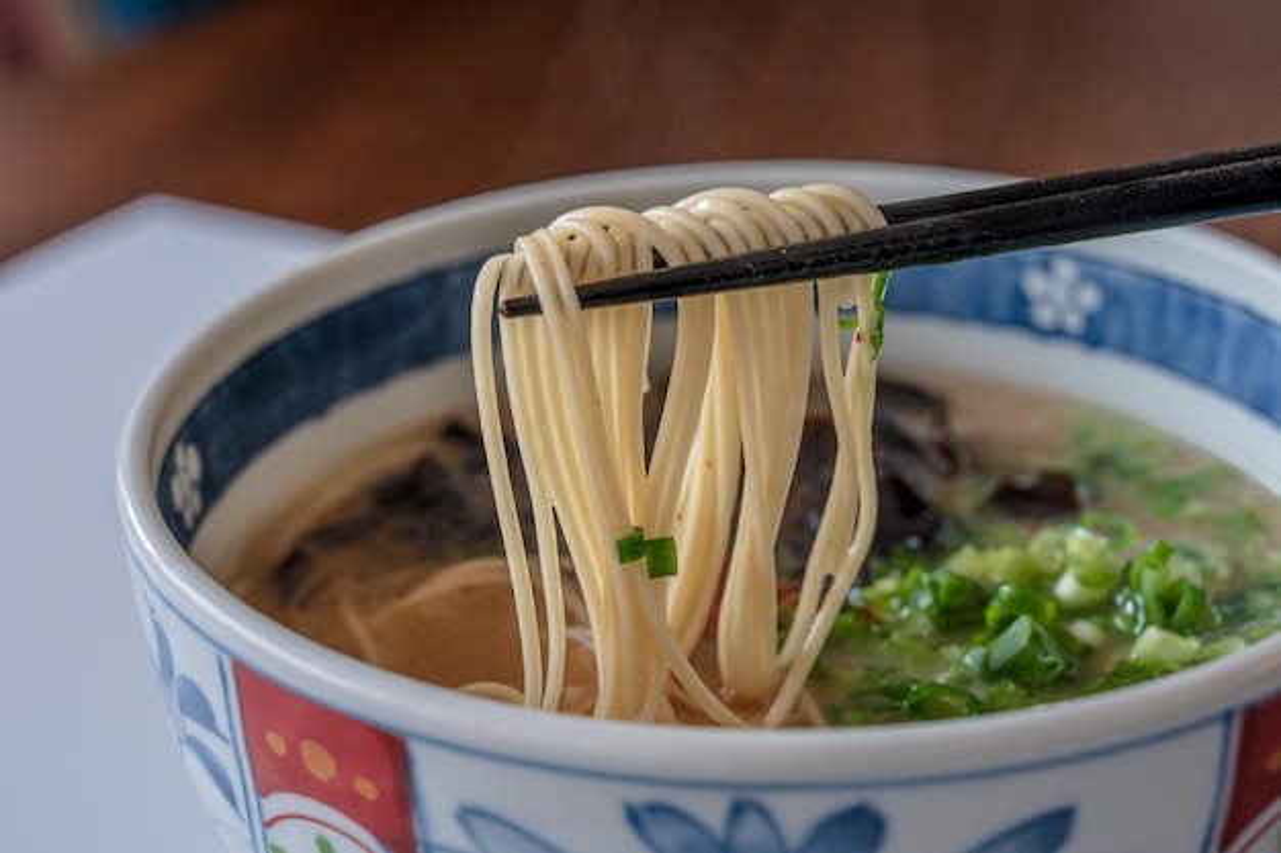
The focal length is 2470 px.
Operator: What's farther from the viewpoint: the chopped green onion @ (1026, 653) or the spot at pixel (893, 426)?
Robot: the spot at pixel (893, 426)
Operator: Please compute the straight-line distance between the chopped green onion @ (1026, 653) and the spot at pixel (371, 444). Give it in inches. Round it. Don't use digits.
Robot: five inches
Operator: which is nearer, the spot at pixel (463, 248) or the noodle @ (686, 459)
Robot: the noodle @ (686, 459)
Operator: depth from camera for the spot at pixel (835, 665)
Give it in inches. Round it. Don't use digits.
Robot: fifteen inches
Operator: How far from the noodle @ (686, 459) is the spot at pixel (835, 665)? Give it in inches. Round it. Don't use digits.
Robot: two inches
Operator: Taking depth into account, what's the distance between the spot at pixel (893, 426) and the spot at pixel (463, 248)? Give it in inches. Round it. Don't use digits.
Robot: three inches
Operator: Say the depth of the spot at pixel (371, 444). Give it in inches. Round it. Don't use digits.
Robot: eighteen inches
